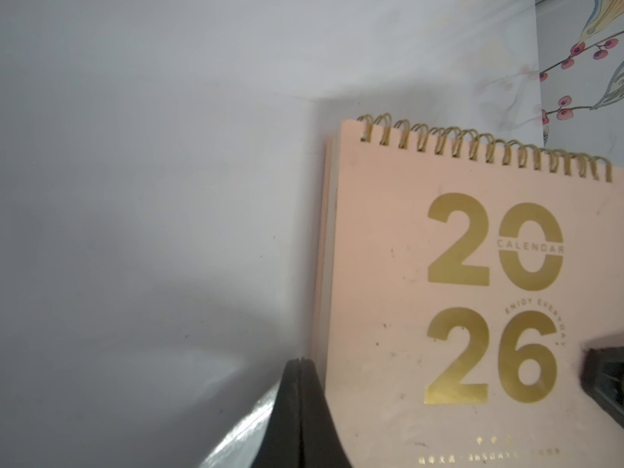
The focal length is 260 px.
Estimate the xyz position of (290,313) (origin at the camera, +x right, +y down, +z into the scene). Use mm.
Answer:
(-9, 29, 102)

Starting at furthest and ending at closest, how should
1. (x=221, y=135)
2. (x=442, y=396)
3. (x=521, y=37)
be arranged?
(x=521, y=37) > (x=442, y=396) > (x=221, y=135)

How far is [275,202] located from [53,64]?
0.217ft

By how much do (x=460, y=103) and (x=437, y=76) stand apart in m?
0.038

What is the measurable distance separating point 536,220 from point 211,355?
0.139 metres

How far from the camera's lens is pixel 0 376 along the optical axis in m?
0.054

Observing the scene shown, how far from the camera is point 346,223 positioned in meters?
0.097

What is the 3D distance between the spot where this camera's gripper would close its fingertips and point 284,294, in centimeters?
2.8

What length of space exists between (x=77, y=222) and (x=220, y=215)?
0.115 ft

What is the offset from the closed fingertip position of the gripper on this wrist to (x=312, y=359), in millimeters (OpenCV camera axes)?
(4, -2, 8)

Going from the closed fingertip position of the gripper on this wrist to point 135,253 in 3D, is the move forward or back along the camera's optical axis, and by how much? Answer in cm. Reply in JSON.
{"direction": "back", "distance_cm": 2.7}

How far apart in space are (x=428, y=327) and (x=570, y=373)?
76 mm

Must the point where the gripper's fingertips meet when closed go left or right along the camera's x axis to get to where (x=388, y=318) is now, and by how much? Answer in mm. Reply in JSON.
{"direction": "right", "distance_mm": 32}

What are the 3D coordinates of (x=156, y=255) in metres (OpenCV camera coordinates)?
(-0.044, 0.005, 0.072)

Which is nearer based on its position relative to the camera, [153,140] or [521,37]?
[153,140]

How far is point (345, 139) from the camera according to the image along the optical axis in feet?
0.324

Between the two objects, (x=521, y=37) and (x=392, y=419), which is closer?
(x=392, y=419)

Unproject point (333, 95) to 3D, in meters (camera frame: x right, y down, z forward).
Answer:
(0.009, -0.058, 0.116)

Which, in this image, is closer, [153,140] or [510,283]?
[153,140]

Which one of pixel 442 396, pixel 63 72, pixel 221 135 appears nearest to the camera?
pixel 63 72

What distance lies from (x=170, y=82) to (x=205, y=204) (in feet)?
0.113

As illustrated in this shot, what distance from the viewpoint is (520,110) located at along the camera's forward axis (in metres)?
0.316

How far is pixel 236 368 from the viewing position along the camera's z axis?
8.8 centimetres

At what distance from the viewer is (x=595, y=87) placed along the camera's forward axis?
0.392 metres

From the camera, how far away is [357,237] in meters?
0.098

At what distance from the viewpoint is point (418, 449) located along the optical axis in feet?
0.333

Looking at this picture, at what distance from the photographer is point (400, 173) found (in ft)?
0.344
